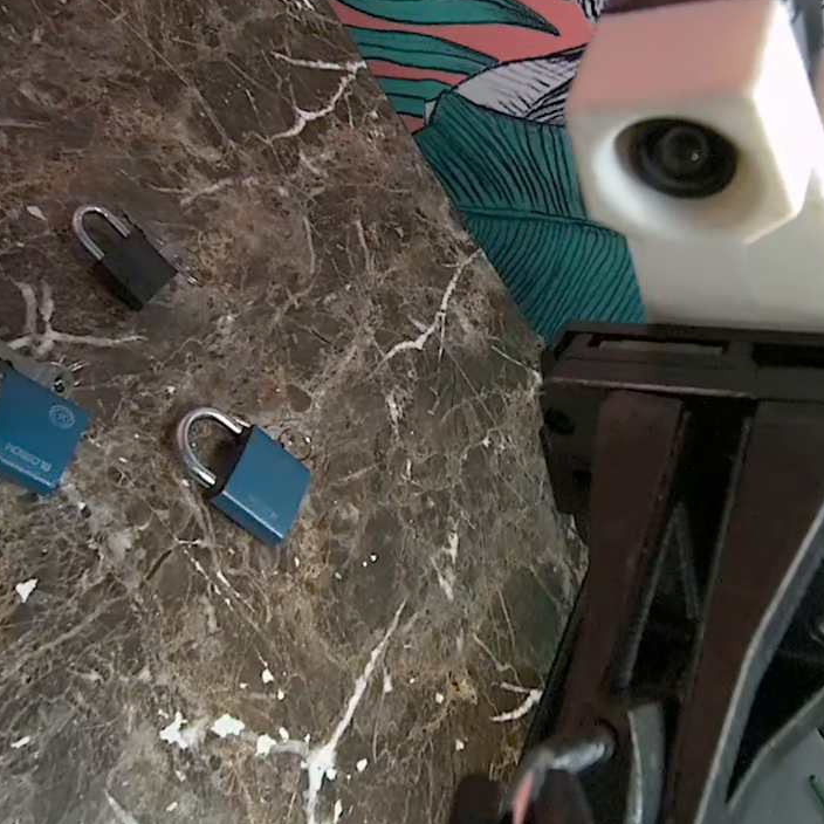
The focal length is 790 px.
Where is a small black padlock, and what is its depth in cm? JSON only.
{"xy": [131, 261], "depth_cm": 38.5}
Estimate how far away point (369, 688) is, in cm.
40.9
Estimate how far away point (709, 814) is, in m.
0.125
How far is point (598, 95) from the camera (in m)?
0.119
